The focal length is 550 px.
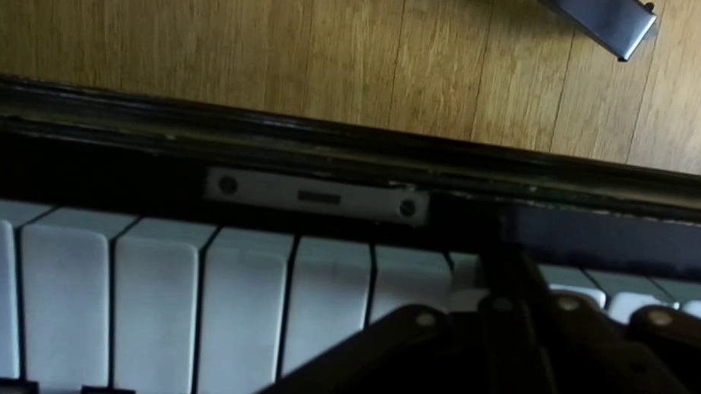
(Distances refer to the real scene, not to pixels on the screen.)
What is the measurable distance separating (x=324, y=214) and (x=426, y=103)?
0.73m

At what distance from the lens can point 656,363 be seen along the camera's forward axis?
0.09 m

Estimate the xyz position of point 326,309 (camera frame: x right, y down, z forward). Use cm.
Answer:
(-0.7, 3.3, 16.1)

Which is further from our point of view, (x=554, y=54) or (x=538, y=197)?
(x=554, y=54)

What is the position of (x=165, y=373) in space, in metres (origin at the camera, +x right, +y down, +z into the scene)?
(-0.054, 0.052, 0.165)

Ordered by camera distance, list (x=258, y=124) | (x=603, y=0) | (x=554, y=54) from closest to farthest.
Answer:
(x=258, y=124), (x=603, y=0), (x=554, y=54)

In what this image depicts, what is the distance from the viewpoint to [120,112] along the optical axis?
196mm

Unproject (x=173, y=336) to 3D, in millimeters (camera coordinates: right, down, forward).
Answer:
(-50, 40, 162)

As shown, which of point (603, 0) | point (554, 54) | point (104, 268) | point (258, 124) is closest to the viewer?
point (104, 268)

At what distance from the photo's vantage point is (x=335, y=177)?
0.568ft

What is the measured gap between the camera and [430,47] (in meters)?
0.85

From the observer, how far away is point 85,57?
0.88 metres

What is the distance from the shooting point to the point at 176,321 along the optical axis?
0.16 m

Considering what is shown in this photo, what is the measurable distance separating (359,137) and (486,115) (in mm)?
702

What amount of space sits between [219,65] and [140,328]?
769 mm

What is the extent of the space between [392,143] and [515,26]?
713 mm

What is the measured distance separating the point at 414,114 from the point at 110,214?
74.5 centimetres

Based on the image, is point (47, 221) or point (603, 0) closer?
point (47, 221)

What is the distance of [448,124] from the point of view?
0.88 metres

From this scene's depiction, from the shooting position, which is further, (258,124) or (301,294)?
(258,124)

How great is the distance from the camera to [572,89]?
0.86 metres

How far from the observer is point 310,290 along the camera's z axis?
0.524 ft

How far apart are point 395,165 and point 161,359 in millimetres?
91
